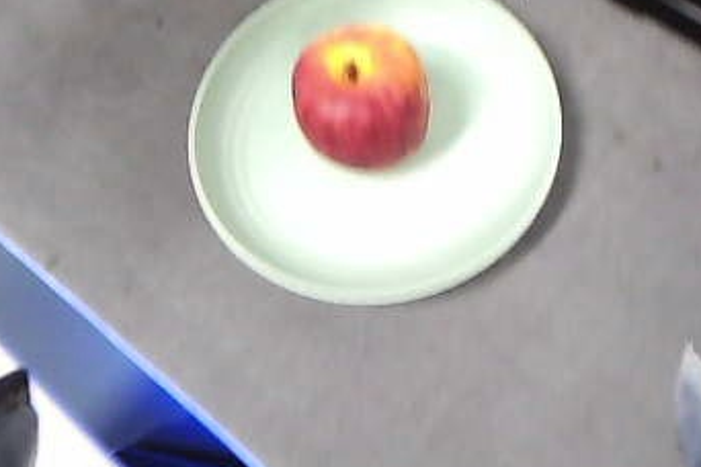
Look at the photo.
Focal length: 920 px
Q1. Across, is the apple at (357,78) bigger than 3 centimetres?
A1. Yep

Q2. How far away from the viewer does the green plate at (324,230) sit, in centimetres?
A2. The depth is 49.0 centimetres.

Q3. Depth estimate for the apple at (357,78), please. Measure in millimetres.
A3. Estimated at 453 millimetres.

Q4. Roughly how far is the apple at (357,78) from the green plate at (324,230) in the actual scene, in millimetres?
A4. I get 86 millimetres.

